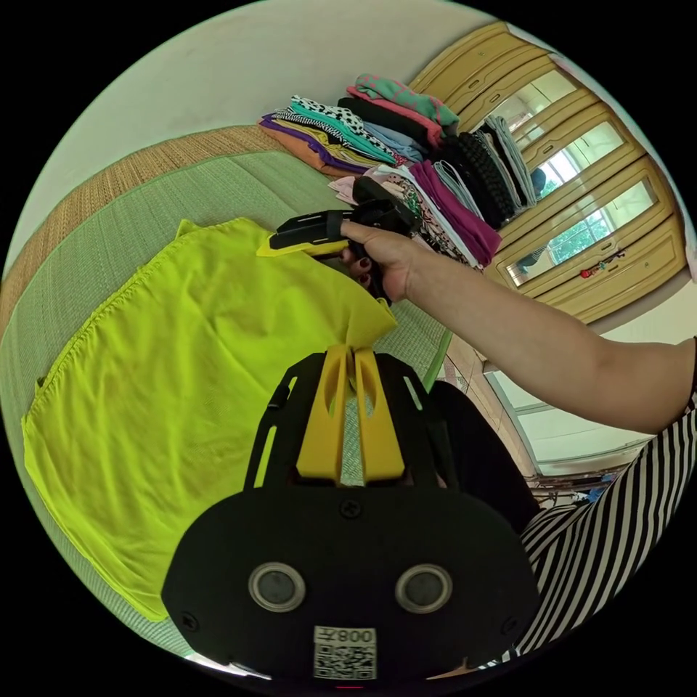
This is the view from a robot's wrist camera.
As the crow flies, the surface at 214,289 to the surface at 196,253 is 0.07m.
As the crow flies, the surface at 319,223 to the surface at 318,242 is 0.02m.
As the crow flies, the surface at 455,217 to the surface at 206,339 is 0.61m.
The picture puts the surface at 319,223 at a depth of 0.20m.
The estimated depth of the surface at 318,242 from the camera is 0.21m.
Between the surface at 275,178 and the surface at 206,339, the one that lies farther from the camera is the surface at 275,178.
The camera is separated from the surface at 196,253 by 0.21m.
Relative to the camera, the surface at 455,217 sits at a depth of 0.43m.
